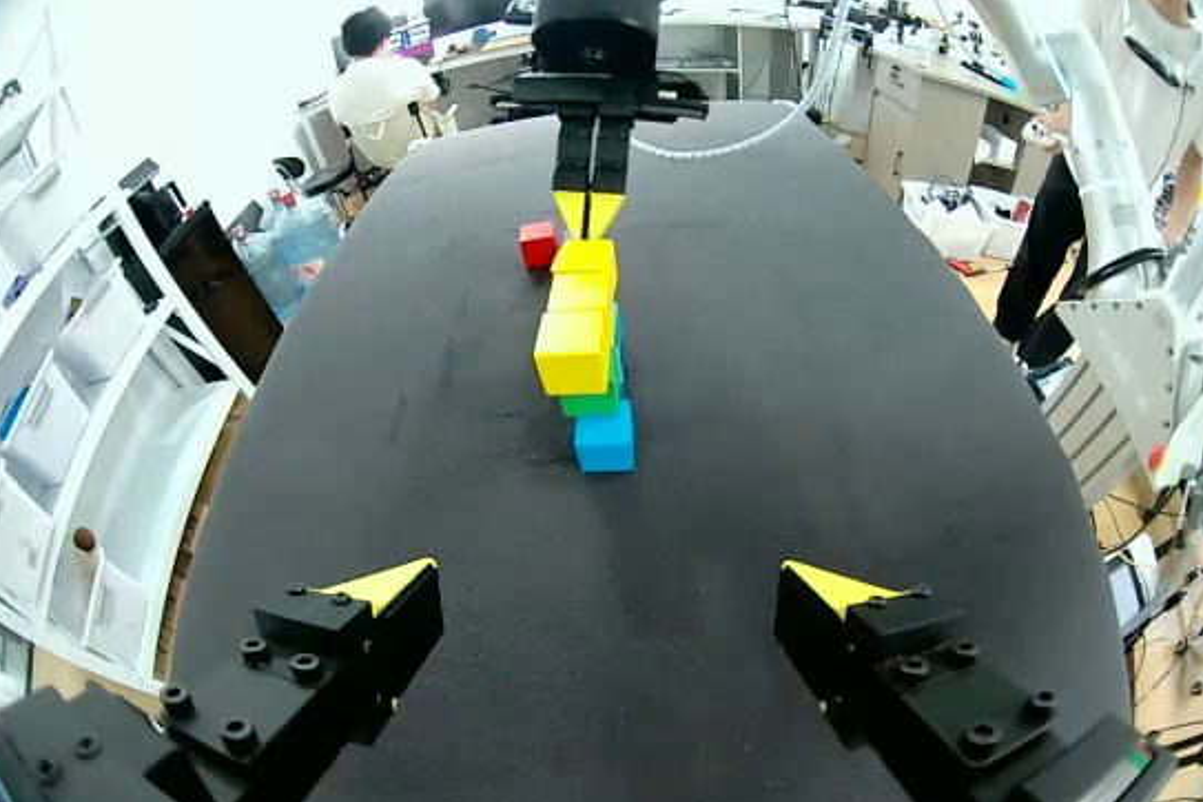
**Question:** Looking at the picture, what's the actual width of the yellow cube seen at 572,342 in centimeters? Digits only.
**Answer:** 3.4

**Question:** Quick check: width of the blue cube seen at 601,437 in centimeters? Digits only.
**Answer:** 3.1

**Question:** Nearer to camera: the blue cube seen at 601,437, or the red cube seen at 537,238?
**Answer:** blue cube

